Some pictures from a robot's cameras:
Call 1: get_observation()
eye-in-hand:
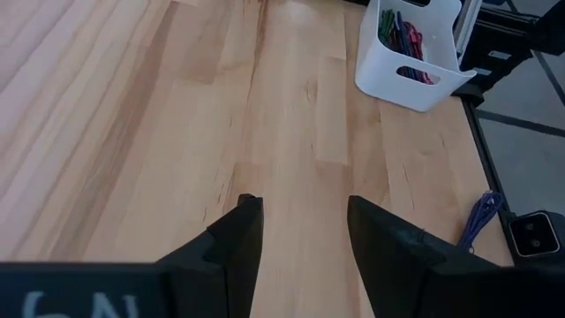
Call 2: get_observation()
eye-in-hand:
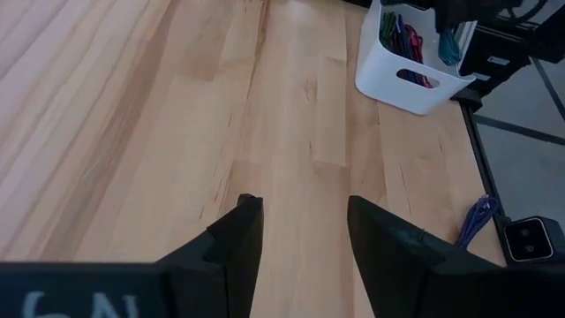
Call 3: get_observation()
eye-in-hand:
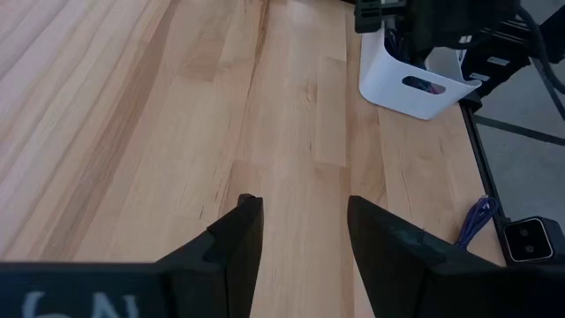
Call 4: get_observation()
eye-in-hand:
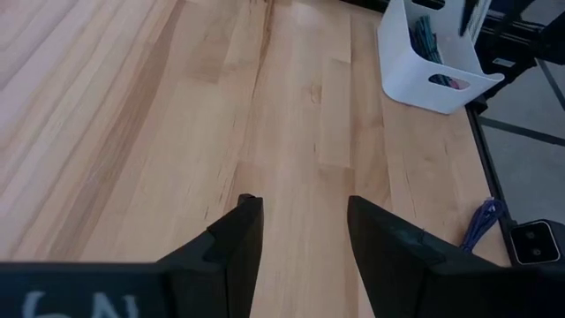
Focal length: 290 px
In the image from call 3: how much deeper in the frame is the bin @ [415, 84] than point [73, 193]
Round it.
12 centimetres
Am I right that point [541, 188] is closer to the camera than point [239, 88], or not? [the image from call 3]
No
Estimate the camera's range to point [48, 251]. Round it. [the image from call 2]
24 centimetres
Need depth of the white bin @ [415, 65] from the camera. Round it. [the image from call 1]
36 centimetres
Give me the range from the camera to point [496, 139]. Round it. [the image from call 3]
183 centimetres
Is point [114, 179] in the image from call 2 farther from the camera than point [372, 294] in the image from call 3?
Yes
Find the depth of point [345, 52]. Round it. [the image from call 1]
46 centimetres
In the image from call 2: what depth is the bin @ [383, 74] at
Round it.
39 centimetres
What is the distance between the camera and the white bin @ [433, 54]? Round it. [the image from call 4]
47 centimetres
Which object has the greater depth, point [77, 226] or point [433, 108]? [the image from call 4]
Point [433, 108]
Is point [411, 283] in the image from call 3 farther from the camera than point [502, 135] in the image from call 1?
No
